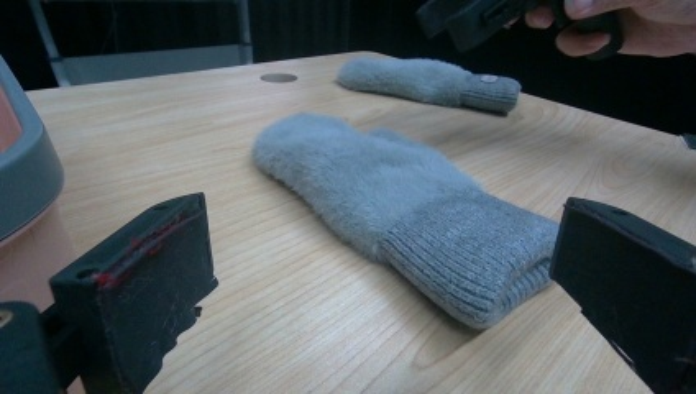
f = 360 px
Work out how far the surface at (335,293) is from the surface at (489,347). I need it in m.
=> 0.071 meters
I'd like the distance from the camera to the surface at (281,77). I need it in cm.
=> 48.8 centimeters
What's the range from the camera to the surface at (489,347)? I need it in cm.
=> 15.0 centimeters
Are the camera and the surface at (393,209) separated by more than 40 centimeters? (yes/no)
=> No
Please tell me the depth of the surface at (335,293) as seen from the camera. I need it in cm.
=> 17.1 centimeters
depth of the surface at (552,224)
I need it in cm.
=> 16.7 centimeters
